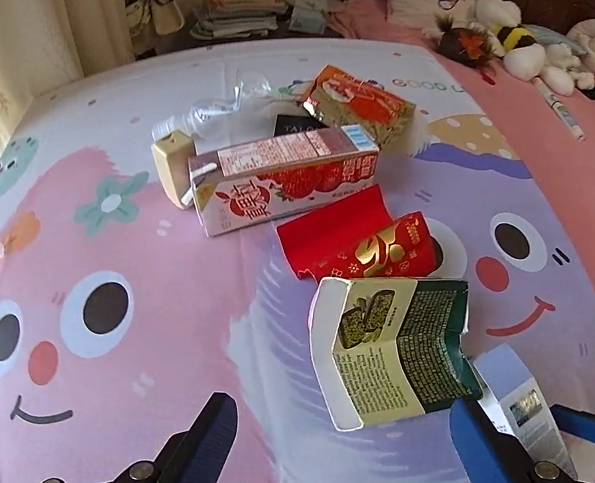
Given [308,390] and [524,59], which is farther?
[524,59]

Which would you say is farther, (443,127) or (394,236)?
(443,127)

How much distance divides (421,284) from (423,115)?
0.914 ft

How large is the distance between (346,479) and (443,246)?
0.197 metres

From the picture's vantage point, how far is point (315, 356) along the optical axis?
19.3 centimetres

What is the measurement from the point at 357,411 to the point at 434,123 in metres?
0.345

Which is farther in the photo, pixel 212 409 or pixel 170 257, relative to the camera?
pixel 170 257

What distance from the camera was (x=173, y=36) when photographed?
2.877 ft

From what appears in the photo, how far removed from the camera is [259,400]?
202 millimetres

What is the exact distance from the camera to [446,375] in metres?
0.190

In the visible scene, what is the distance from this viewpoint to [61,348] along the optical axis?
0.708 ft

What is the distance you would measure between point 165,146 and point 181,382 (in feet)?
0.548

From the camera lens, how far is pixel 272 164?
243 mm

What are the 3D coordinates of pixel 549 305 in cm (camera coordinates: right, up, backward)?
(22.0, -4.7, -24.7)

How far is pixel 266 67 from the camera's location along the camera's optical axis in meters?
0.440

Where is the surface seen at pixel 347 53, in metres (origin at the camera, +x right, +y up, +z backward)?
(0.065, 0.292, -0.480)

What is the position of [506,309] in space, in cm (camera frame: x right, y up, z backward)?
(16.7, -4.9, -24.4)

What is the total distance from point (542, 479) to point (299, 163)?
230 millimetres

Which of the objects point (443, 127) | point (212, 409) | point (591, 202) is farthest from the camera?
point (591, 202)

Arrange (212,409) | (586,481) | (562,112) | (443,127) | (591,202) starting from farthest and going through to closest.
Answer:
(562,112), (591,202), (443,127), (586,481), (212,409)

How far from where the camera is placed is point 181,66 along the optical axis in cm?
44.9

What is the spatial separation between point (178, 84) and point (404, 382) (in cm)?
43.2

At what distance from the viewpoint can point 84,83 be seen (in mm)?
448
